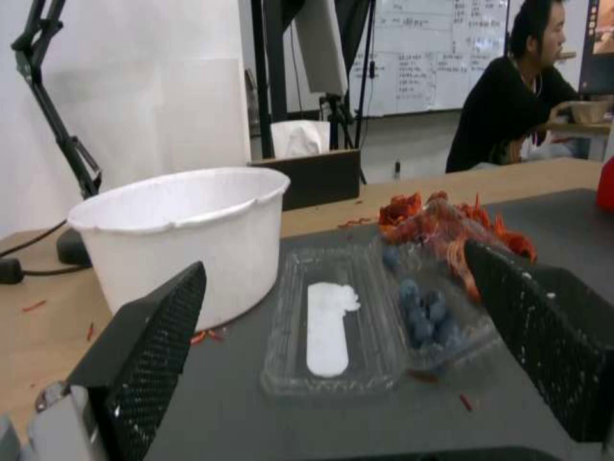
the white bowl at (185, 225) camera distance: 25.1 centimetres.
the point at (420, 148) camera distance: 297.8 centimetres.
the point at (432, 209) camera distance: 42.2 centimetres.
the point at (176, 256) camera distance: 26.3 centimetres.
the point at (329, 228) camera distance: 52.6 centimetres.
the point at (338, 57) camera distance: 117.9 centimetres.
